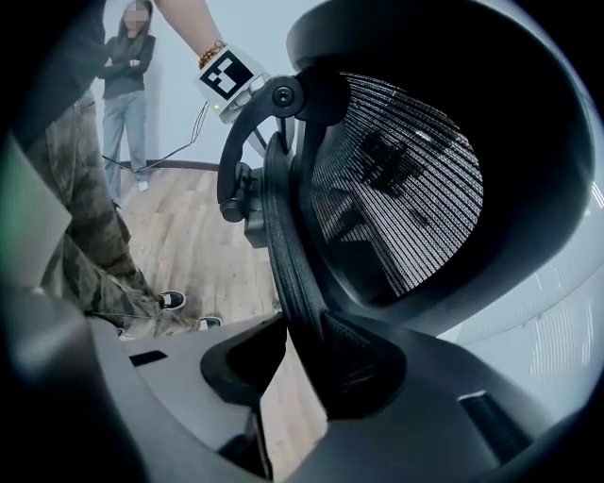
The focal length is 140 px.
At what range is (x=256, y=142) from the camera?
0.733ft

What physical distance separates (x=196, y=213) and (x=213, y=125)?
2.778ft

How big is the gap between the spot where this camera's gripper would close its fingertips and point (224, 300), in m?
0.865

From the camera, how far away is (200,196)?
1097 millimetres

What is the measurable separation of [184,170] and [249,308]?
155.9cm

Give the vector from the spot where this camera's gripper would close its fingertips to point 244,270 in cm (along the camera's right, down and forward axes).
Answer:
(-39.4, 15.0, 81.9)

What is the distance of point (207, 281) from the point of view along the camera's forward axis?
775 mm

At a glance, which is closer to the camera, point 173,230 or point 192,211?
point 173,230

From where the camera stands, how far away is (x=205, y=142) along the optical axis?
42.67 inches

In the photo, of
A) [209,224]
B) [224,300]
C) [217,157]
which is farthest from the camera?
[217,157]

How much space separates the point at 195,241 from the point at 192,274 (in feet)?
0.818

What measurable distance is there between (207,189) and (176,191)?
296mm

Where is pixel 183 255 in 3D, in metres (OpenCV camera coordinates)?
(-0.802, 0.097, 0.788)

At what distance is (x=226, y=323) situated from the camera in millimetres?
694

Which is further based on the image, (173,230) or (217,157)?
(217,157)

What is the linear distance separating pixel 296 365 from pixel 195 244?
103.0 centimetres

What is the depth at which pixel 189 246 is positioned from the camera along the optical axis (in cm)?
83.6

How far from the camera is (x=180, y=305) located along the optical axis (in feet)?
2.046

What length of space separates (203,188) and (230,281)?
3.172 feet

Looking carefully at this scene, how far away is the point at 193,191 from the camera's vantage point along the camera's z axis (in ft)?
3.607

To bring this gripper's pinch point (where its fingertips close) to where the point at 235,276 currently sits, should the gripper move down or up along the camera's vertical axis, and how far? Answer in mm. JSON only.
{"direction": "down", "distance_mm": 185}

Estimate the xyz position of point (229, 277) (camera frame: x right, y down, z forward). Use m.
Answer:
(-0.479, 0.242, 0.852)

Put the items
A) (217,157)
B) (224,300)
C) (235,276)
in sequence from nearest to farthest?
(224,300) < (235,276) < (217,157)

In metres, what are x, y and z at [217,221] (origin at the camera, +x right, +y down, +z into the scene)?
(-0.692, -0.157, 1.043)

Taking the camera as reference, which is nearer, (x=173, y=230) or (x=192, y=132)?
(x=173, y=230)

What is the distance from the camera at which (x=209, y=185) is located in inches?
47.67
